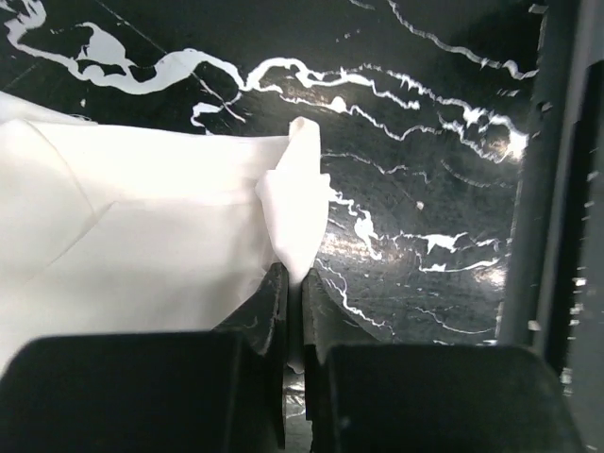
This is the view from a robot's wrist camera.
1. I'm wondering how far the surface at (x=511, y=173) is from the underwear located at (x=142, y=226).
Straight line: 175 mm.
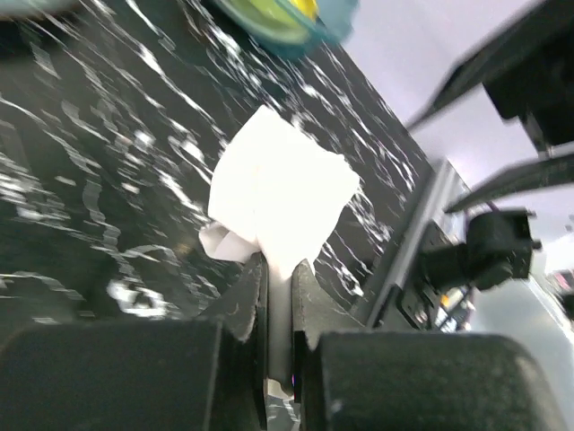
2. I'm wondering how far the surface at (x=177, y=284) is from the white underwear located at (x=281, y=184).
Straight line: 200 mm.
